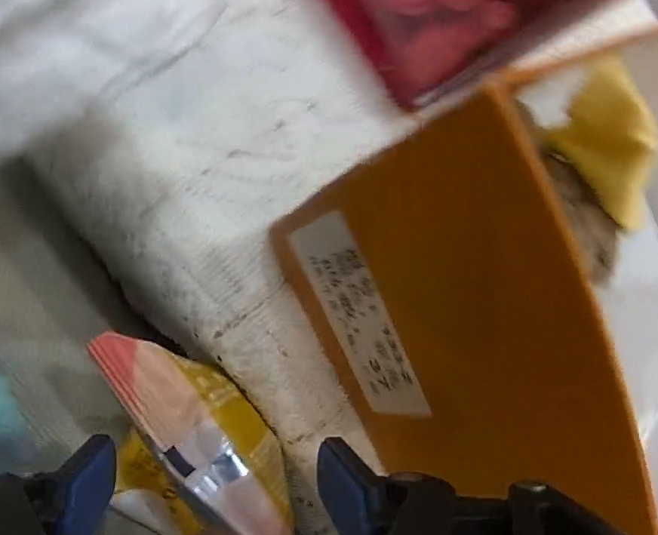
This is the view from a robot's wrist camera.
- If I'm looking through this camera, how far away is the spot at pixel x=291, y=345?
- Around 197mm
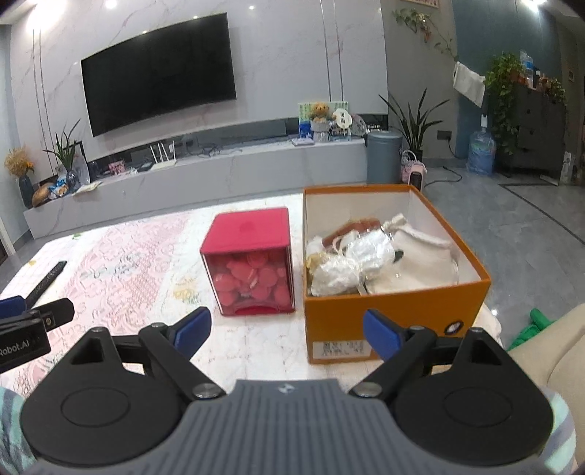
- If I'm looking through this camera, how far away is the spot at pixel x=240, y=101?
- Around 1738mm
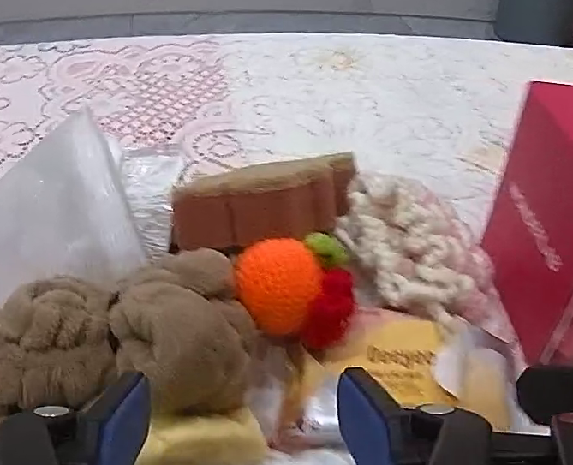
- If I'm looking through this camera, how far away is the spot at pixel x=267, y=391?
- Around 273mm
